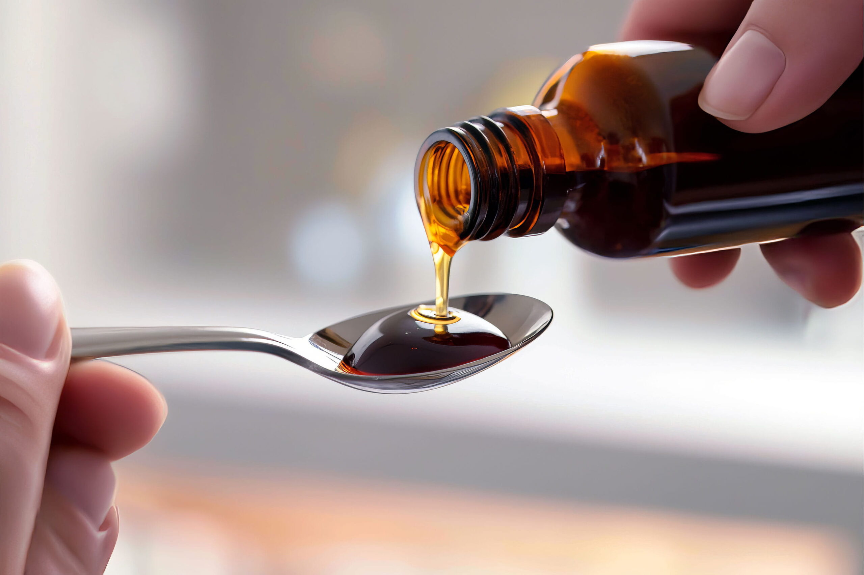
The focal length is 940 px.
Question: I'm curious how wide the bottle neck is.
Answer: 0.024 m.

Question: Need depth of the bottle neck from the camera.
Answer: 0.181 m.

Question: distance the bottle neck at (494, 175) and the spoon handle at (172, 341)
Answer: 0.068 m.

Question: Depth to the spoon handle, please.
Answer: 0.177 m.

